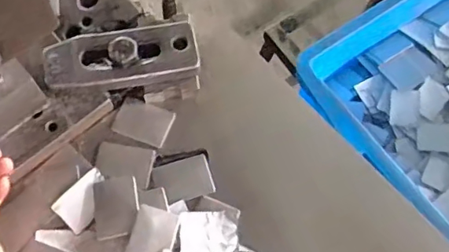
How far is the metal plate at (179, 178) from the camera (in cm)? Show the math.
Endpoints: (152, 185), (210, 170)
Actual span ≈ 5.2 cm
Apparent span = sqrt((210 - 152)^2 + (185 - 170)^2) = 60 px
Focal length ≈ 520 px
Depth = focal length * actual span / apparent span = 520 * 5.2 / 60 = 45.1 cm
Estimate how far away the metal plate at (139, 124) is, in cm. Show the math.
Endpoints: (116, 112), (169, 132)
Actual span ≈ 5.1 cm
Apparent span = sqrt((169 - 116)^2 + (132 - 112)^2) = 57 px
Depth = focal length * actual span / apparent span = 520 * 5.1 / 57 = 46.5 cm
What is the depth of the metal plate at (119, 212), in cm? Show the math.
Endpoints: (115, 176), (115, 238)
Actual span ≈ 5.1 cm
Apparent span = 238 - 176 = 62 px
Depth = focal length * actual span / apparent span = 520 * 5.1 / 62 = 42.8 cm
